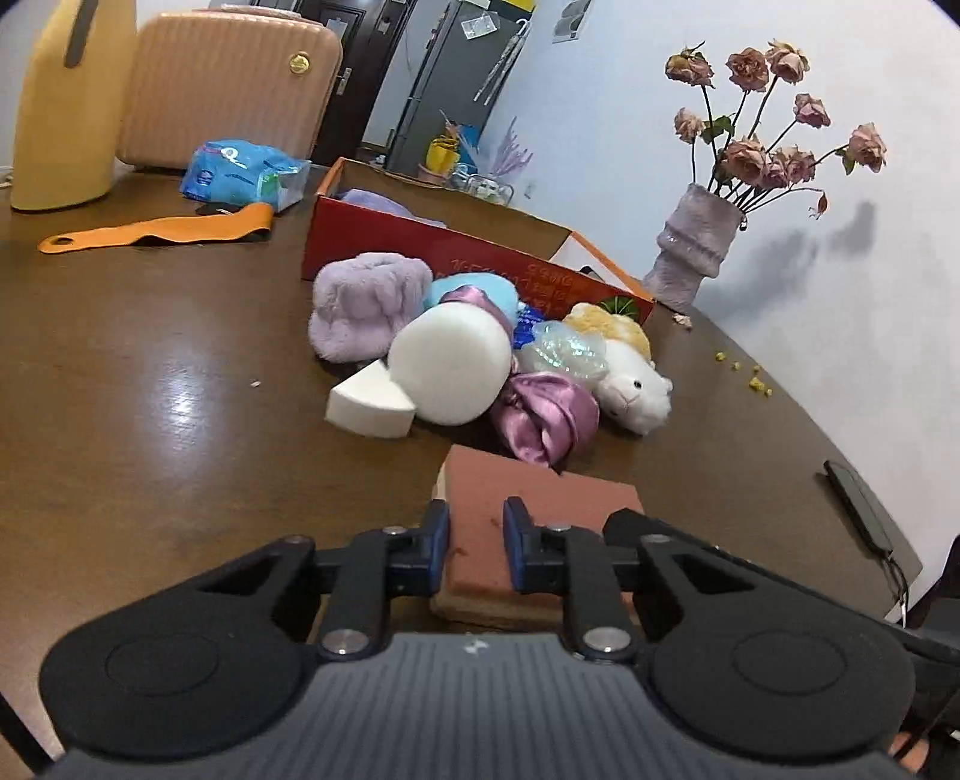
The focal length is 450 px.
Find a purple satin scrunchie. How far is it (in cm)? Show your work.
Pixel: (545, 415)
Edge pixels: (505, 442), (580, 385)
Span in the image = √((580 - 505)² + (442 - 385)²) = 94 px
True span ≈ 5.1 cm
Distance from the camera = focal length × true span / span in the image = 450 × 5.1 / 94 = 24.4 cm
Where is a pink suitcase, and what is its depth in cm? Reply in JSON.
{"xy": [251, 74], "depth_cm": 38.5}
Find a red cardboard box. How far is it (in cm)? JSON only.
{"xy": [501, 231], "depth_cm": 54.5}
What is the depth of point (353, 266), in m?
0.23
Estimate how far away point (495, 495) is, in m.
0.16
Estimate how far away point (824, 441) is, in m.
0.56
